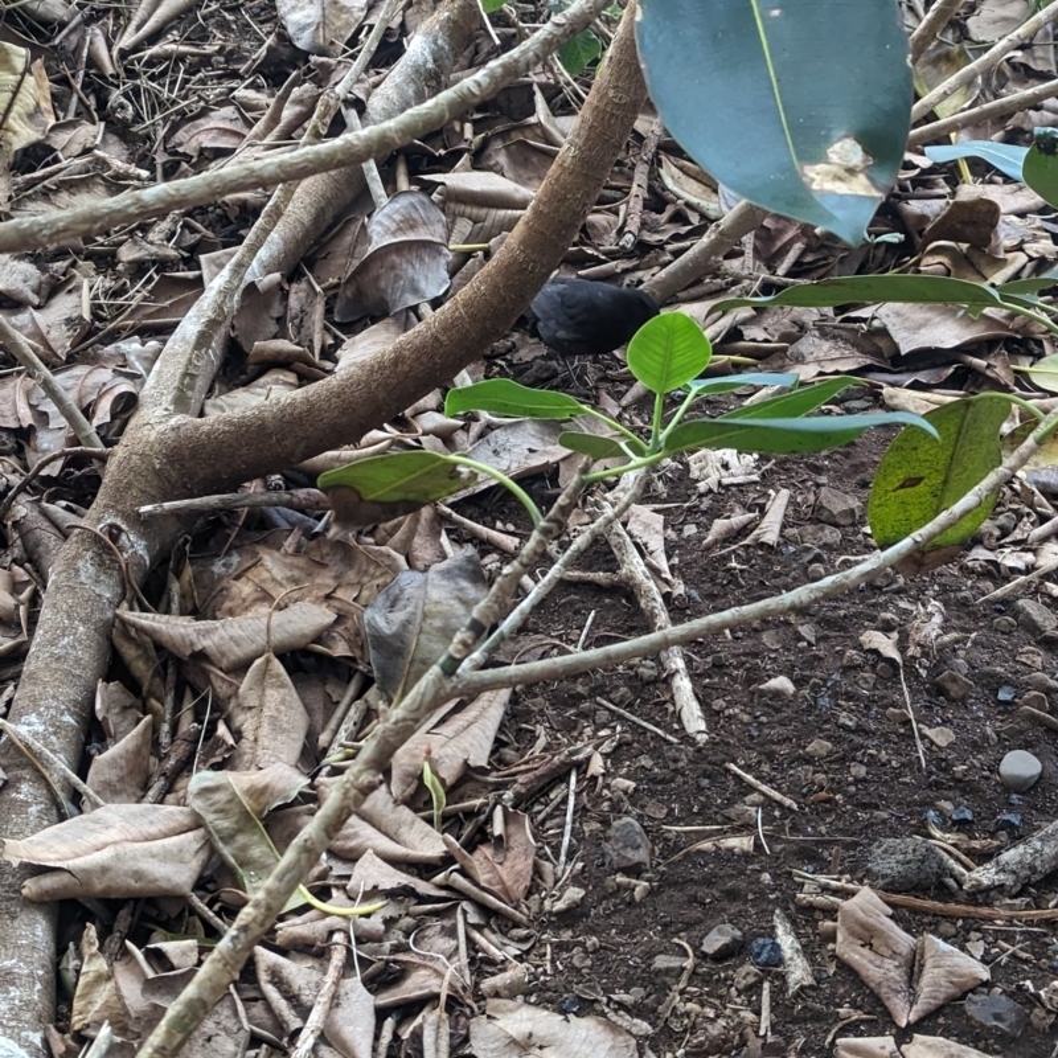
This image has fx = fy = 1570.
The longest visible dimension of the small rock at 905,865 is 0.045m.
The span of the brown leaf fragment at 234,632 along its longest direction is 0.136m.
Side to side, the width of the dark bird at 589,315 is about 0.059m.
The real-world length of the fig tree leaf at 779,433 comes to approximately 0.119m.
Between the fig tree leaf at 779,433 and the dark bird at 589,315, the greater distance from the camera belongs to the dark bird.
Lengthwise, the thin twig at 638,721 comes in at around 0.060m.
